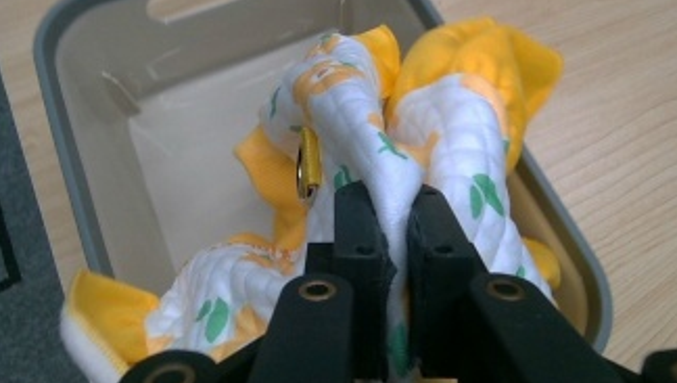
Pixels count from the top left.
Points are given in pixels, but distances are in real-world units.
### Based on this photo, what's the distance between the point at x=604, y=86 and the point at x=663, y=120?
4.5 centimeters.

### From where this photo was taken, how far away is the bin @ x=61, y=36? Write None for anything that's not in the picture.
23.6 centimeters.

